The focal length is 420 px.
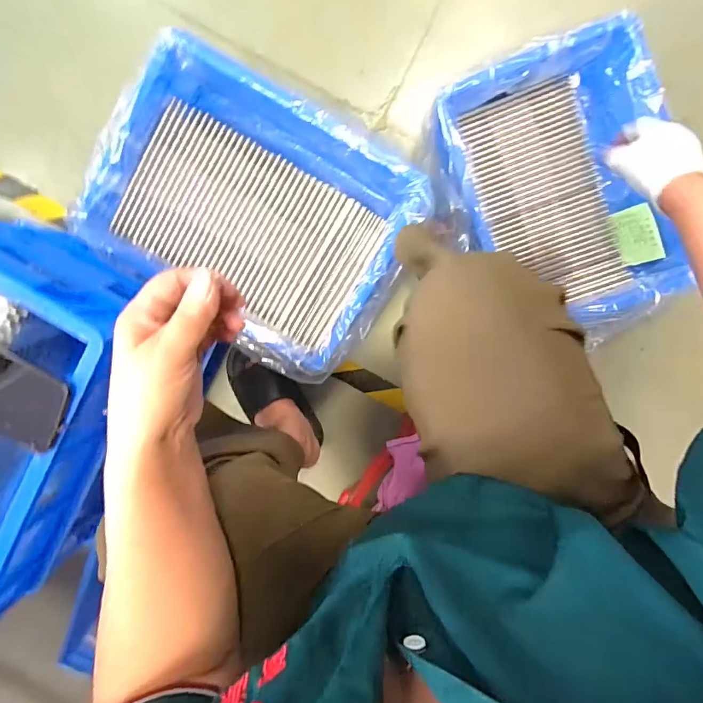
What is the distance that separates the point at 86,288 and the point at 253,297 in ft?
0.691

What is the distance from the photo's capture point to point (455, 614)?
0.199m

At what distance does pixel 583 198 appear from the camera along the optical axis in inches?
27.67

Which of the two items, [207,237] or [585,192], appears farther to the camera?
[585,192]

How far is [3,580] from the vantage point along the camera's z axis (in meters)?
0.464

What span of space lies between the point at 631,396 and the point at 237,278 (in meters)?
0.744

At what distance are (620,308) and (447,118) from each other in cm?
38.5

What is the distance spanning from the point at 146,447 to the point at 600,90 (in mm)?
790

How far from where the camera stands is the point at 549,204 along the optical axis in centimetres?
71.0

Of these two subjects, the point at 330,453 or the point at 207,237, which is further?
the point at 330,453

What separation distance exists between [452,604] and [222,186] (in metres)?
0.583

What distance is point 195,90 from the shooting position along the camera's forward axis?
59.4cm

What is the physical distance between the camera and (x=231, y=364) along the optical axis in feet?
2.490

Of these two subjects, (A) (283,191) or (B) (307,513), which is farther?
(A) (283,191)

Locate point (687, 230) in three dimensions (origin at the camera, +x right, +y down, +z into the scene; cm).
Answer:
(31.1, -11.3, 38.2)

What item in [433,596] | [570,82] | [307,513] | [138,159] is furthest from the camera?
[570,82]

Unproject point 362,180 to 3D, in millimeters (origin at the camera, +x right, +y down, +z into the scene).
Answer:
(16, -256, 609)

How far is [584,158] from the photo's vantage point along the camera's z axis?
685 millimetres

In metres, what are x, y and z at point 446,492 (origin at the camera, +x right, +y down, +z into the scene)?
(0.082, 0.121, 0.366)

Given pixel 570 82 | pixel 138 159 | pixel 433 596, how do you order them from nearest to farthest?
1. pixel 433 596
2. pixel 138 159
3. pixel 570 82

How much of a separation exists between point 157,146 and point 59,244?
191 millimetres

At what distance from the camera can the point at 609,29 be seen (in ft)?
1.887

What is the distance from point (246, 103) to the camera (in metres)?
0.613
